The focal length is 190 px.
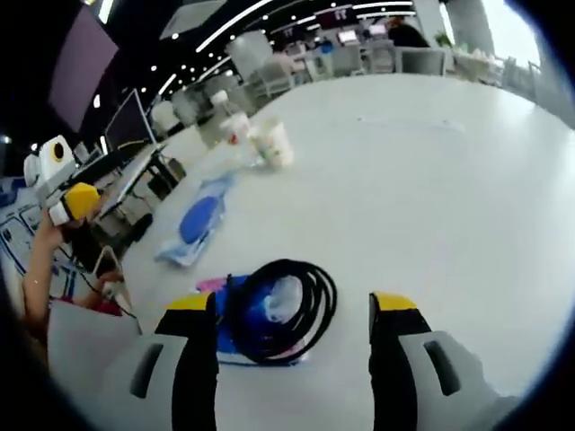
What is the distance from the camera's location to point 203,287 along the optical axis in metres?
0.200

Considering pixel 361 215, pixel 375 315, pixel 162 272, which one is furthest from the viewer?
pixel 162 272

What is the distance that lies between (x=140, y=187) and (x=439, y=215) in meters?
1.845

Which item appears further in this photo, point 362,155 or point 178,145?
point 178,145

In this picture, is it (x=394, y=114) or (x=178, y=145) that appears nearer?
(x=394, y=114)

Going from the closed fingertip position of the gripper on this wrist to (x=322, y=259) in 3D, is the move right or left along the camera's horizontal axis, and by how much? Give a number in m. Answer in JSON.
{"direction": "right", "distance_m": 0.021}

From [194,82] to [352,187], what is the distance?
585.9cm

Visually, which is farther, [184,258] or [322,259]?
[184,258]

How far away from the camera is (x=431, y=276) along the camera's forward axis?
13.3 centimetres

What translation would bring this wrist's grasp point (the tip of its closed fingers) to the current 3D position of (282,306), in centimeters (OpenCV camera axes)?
(-1.9, 2.9, 2.8)

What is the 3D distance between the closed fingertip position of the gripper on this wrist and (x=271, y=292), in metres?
0.052

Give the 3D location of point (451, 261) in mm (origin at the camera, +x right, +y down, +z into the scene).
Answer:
(154, 47, 130)

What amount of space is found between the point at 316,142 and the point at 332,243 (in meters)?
0.239

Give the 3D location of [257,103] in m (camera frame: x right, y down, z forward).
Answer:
(-0.694, -2.253, 3.451)

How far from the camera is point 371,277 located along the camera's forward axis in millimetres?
160

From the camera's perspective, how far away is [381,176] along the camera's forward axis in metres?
0.237

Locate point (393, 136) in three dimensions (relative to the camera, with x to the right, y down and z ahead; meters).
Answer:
(0.184, -0.135, 0.286)

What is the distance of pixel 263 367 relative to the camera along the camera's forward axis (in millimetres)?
133

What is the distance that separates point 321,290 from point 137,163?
645 mm

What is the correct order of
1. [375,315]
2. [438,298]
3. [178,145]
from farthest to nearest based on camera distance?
[178,145] → [438,298] → [375,315]

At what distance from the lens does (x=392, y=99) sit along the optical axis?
403mm

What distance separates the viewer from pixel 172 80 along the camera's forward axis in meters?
3.566

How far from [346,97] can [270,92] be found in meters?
2.533

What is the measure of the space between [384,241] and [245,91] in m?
4.204

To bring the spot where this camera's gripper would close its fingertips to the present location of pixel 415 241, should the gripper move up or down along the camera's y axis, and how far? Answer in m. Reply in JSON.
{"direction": "up", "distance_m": 0.026}

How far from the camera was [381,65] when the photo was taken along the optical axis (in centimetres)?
179.2

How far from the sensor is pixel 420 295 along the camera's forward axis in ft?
0.418
